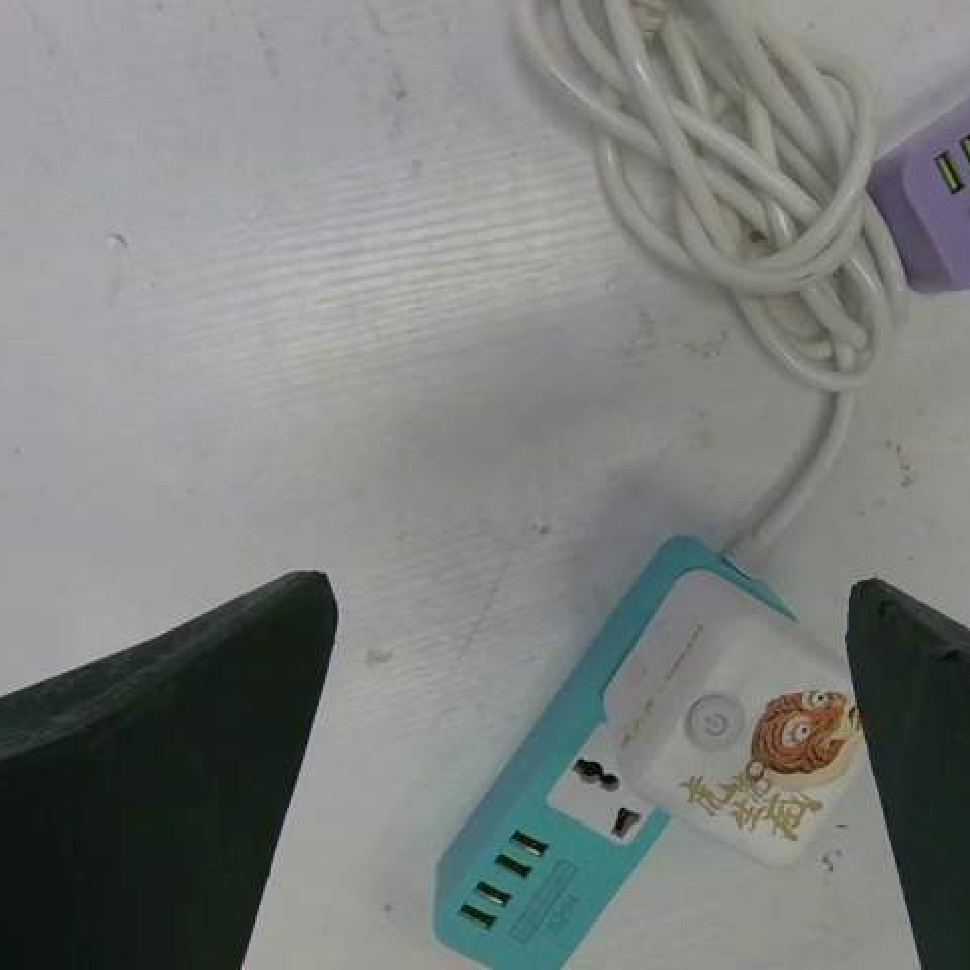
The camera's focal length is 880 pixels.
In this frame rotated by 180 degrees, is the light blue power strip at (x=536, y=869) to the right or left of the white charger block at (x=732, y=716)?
right
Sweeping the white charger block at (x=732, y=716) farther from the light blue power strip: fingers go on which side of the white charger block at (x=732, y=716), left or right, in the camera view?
left
